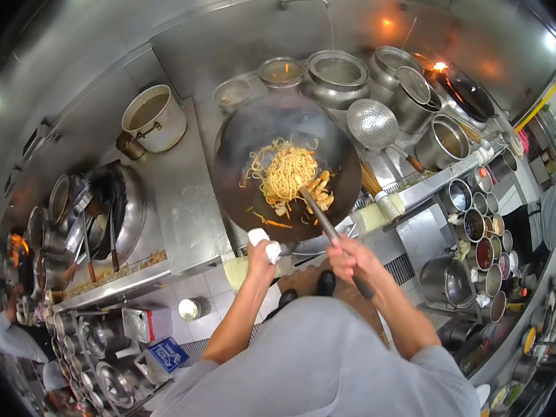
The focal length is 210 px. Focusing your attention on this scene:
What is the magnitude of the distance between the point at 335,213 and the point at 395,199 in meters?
0.332

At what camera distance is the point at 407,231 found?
135.6 cm

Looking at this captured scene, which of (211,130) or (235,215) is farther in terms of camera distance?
(211,130)

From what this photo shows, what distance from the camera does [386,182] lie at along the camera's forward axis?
82.8 centimetres

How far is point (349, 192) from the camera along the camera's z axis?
2.003ft

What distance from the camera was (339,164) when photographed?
0.667m

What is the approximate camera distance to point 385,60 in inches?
39.16

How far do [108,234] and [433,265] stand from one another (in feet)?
6.124

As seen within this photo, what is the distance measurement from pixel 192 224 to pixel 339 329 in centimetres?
68.4

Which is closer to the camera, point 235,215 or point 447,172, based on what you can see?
point 235,215

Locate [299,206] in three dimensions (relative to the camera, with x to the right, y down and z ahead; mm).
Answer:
(67, -7, 672)

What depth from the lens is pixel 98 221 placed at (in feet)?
2.573

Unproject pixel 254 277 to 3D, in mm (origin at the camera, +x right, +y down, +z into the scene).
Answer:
(-55, 156, 467)

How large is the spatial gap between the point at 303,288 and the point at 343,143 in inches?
47.10

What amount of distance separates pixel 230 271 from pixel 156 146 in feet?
2.146

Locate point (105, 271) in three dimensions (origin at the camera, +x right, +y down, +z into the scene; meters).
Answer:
(-0.940, 0.339, 0.837)

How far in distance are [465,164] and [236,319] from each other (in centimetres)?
125.3

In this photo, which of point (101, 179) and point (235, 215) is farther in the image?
point (101, 179)

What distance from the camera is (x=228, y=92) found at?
100.6 centimetres

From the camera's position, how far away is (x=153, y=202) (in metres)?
0.874

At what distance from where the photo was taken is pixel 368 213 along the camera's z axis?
75.4 cm
